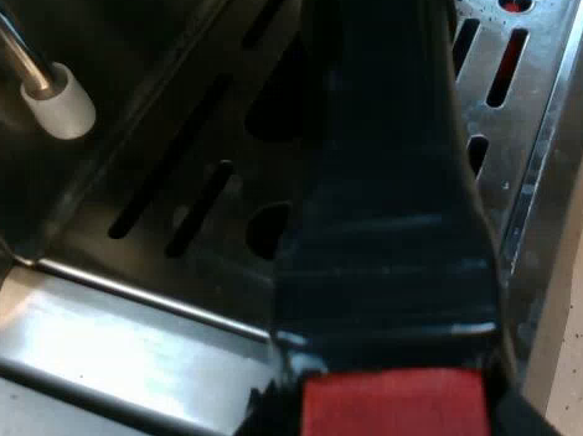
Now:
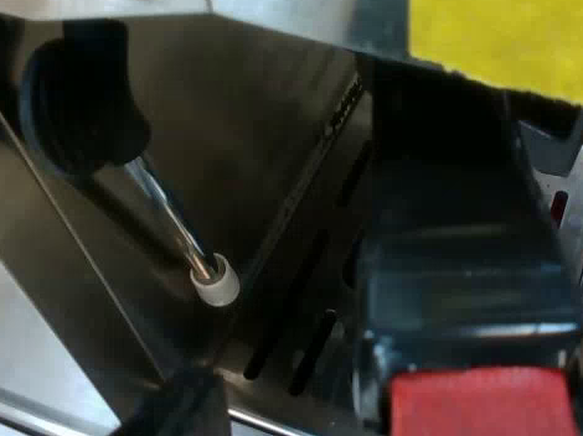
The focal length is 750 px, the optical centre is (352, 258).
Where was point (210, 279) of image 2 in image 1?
[45, 91]
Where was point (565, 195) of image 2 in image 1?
[523, 32]
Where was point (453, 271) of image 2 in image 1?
moved
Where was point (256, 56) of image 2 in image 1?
out of view
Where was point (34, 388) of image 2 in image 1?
out of view
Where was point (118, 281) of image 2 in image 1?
out of view
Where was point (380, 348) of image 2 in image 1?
moved
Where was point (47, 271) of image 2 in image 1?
out of view
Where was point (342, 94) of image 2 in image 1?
out of view
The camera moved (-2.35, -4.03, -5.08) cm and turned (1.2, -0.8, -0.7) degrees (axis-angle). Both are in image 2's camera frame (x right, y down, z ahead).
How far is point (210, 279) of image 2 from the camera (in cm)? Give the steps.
Match in image 1: (45, 91)
Lens distortion: small
With the camera's turn undone = (45, 91) rotated by (-1.2, 0.8, 0.7) degrees = (60, 105)
Parallax in y = 105 − 279 = -174 px
Pixels from centre = 105 − 258 = -153 px
Depth = (focal length × move down − pixels from centre × move ahead) ÷ parallax = (750 × (-4.03) − (-153) × (-5.08)) ÷ (-174) = (-3022.5 − 777.24) ÷ (-174) = -3799.74 ÷ (-174) = 21.8 cm
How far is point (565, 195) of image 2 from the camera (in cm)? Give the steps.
Match in image 1: (523, 32)
Lens distortion: small
With the camera's turn undone = (523, 32) rotated by (-1.2, 0.8, 0.7) degrees = (536, 50)
Parallax in y = 50 − 195 = -145 px
Pixels from centre = 50 − 258 = -208 px
Depth = (focal length × move down − pixels from centre × move ahead) ÷ parallax = (750 × (-4.03) − (-208) × (-5.08)) ÷ (-145) = (-3022.5 − 1056.64) ÷ (-145) = -4079.14 ÷ (-145) = 28.1 cm
